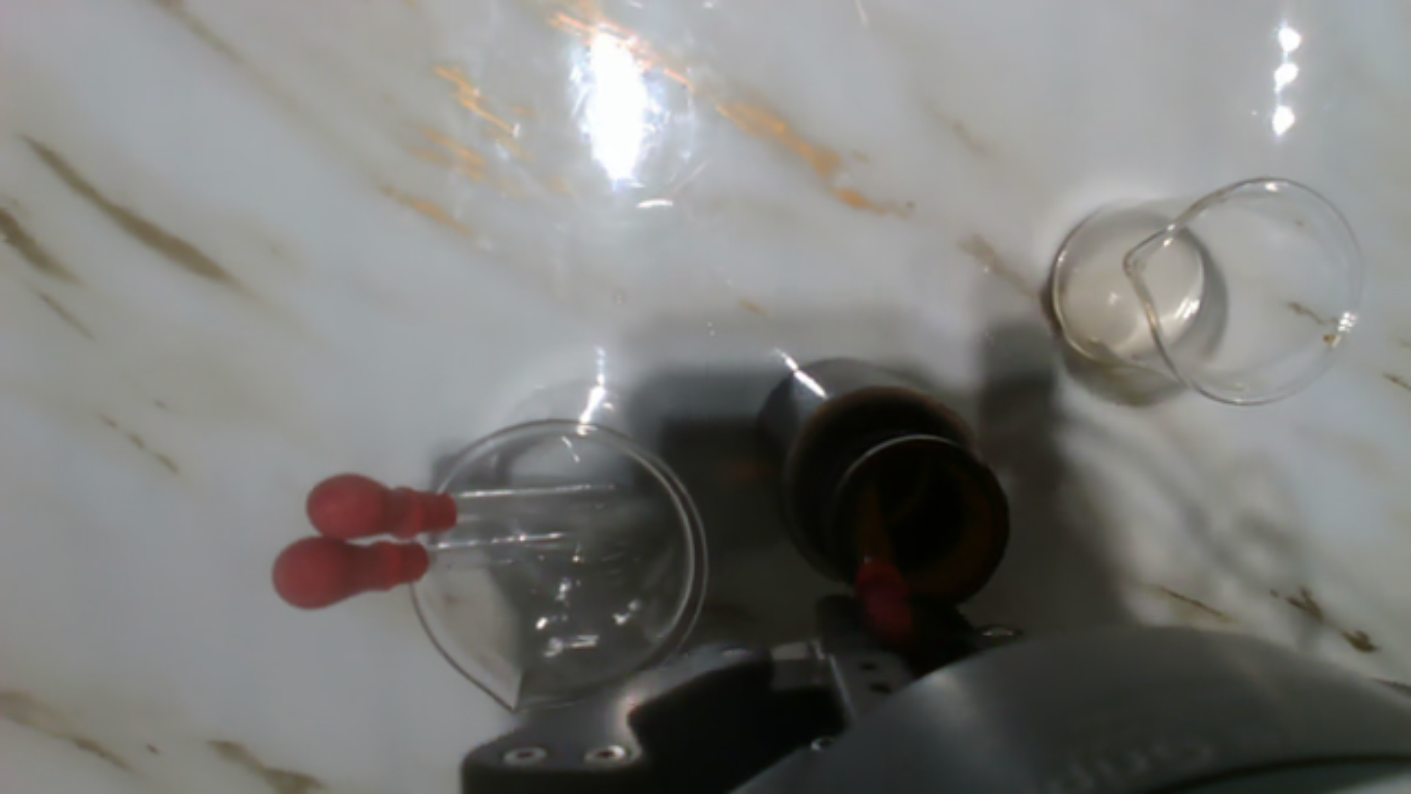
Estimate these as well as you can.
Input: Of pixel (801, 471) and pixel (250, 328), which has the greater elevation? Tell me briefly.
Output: It's pixel (801, 471).
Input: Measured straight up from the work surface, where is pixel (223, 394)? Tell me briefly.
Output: It's 0.0 in up.
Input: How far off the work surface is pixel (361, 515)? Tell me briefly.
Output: Its height is 4.8 in.
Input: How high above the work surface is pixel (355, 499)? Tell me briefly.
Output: It's 4.8 in up.
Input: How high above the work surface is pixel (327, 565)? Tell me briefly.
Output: It's 4.9 in up.
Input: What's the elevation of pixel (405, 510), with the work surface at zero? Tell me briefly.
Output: Its height is 4.4 in.
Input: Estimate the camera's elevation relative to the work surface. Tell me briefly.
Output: It's 12.7 in up.
